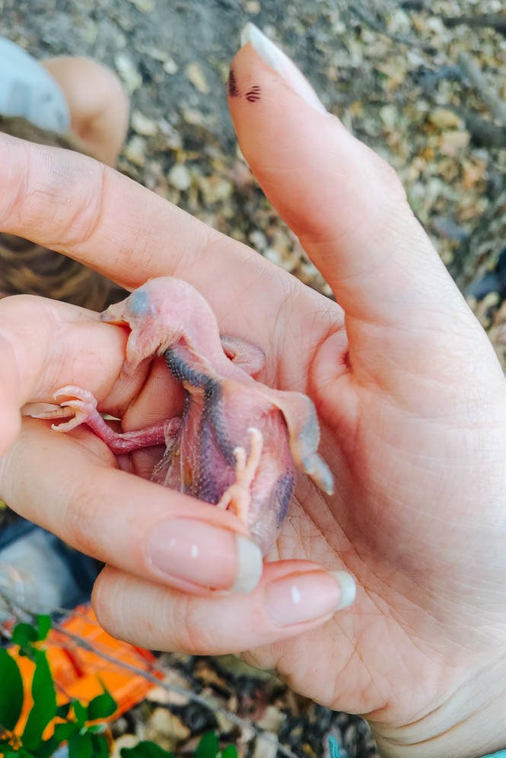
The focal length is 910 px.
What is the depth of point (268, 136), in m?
0.28
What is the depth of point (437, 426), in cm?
31.3
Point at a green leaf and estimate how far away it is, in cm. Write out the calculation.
Pixel: (39, 702)
Edge pixels: (33, 750), (43, 651)
Size in pixels = sqrt((43 - 33)^2 + (750 - 651)^2) = 100 px
True size: about 3.0 cm
Depth = focal length * true size / size in pixels = 910 * 3.0 / 100 = 27.3 cm
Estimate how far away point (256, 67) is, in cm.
27.6
